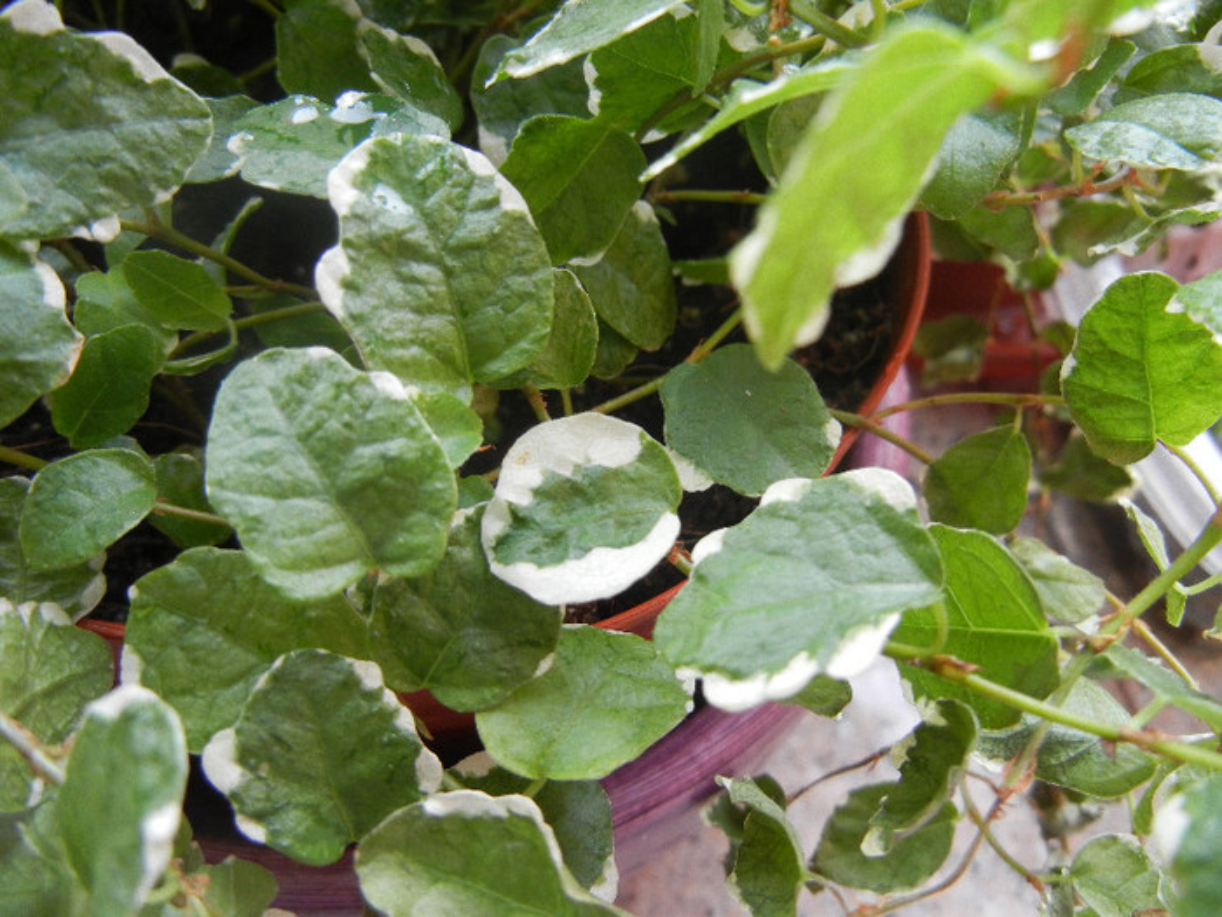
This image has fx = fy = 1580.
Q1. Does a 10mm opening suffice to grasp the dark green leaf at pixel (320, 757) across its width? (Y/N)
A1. N.

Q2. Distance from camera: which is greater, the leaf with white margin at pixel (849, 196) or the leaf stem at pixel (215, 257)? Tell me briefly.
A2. The leaf stem, I'd say.

